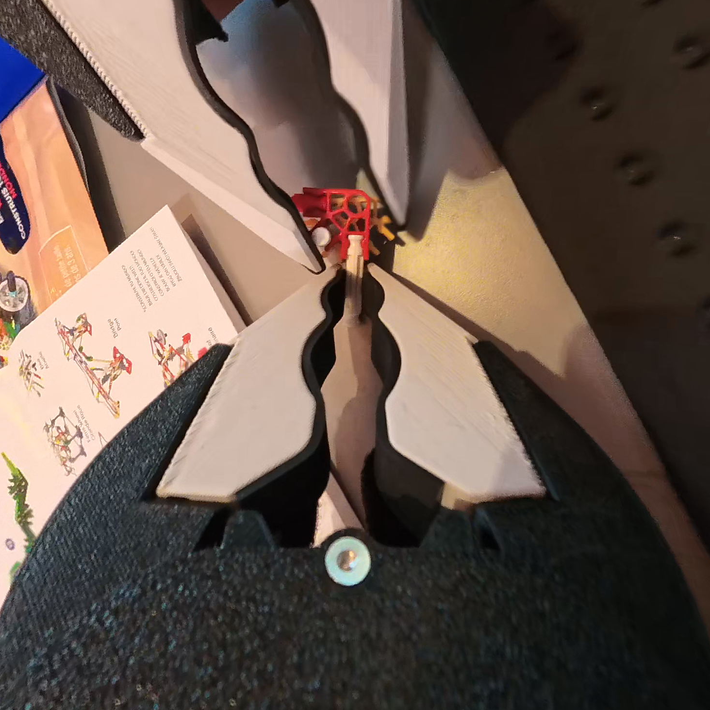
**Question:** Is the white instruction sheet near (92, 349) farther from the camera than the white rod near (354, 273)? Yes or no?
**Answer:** yes

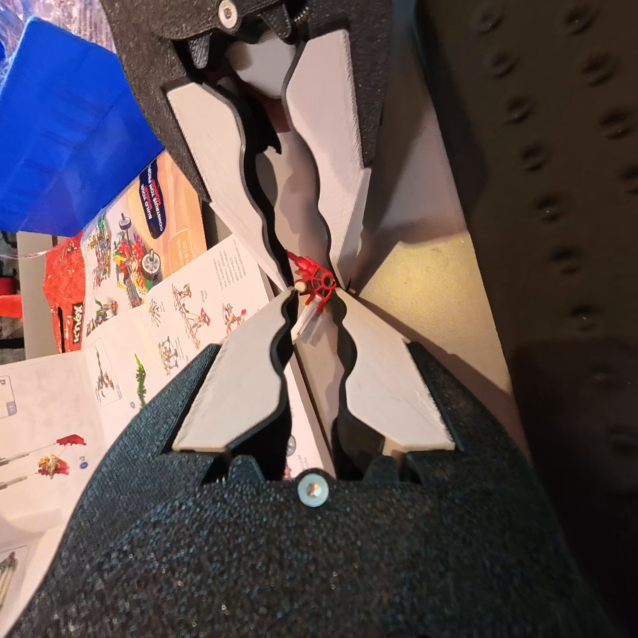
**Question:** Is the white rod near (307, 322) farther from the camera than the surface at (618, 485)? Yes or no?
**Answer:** yes

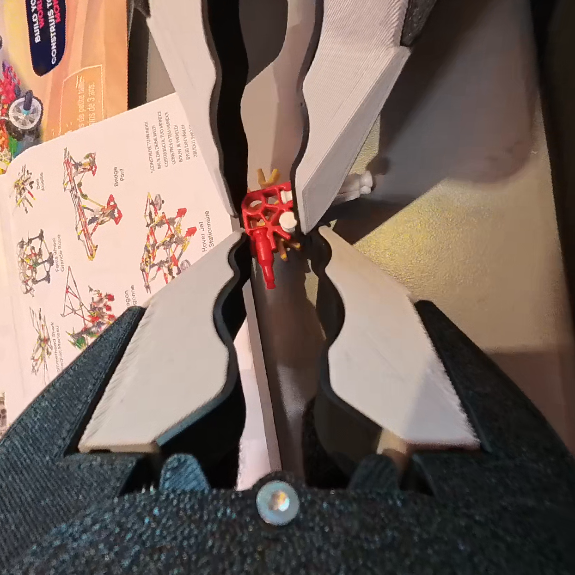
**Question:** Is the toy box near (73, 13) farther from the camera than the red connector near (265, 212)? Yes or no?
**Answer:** yes

